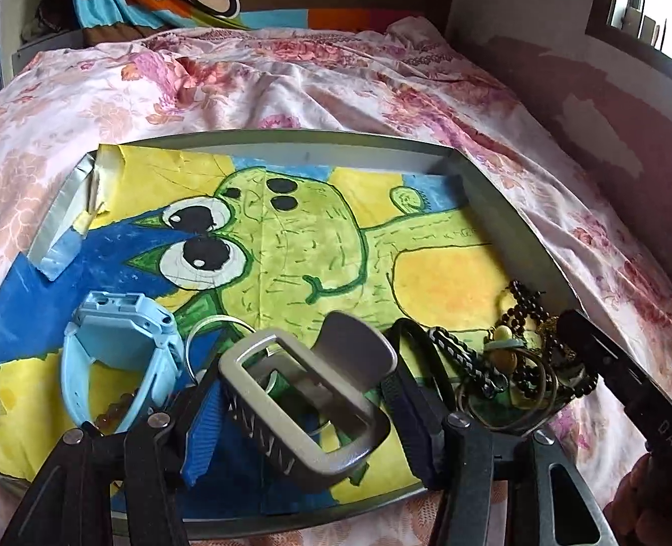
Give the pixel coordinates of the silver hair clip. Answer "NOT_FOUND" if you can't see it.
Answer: (259, 409)
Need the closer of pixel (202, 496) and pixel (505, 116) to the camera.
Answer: pixel (202, 496)
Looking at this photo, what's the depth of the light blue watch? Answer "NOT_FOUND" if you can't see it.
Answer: 99 millimeters
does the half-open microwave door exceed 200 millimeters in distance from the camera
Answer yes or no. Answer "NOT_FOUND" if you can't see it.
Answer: NOT_FOUND
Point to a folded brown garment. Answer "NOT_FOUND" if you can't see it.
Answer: NOT_FOUND
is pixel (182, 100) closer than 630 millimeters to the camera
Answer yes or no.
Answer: yes
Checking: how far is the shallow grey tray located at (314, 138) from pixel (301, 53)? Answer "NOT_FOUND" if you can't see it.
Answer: 728 millimeters
